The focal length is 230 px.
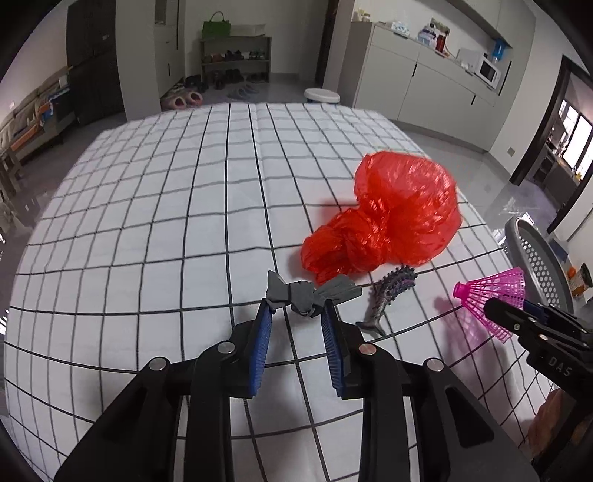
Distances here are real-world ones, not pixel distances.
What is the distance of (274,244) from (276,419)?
0.136m

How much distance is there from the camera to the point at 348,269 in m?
0.161

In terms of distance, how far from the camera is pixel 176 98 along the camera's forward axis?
141.9cm

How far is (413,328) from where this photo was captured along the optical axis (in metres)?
0.161

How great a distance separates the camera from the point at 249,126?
1.080 feet

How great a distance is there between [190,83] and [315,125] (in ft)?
8.420

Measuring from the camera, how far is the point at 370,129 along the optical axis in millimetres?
386

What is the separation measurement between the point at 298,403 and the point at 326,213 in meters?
0.171

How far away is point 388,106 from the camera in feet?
4.577

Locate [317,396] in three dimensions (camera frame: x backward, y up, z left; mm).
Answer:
(-125, -96, -13)

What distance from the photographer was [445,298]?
18.0 centimetres

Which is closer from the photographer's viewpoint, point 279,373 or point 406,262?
point 279,373

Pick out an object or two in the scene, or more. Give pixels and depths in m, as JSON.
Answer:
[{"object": "checked tablecloth", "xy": [156, 230], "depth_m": 0.188}]

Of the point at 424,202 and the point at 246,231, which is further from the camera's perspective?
the point at 246,231

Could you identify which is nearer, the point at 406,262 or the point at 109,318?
the point at 109,318

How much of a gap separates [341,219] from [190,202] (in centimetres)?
15.2

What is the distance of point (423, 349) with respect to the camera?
0.491ft

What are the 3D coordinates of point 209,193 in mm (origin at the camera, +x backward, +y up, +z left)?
(-223, 58, 93)
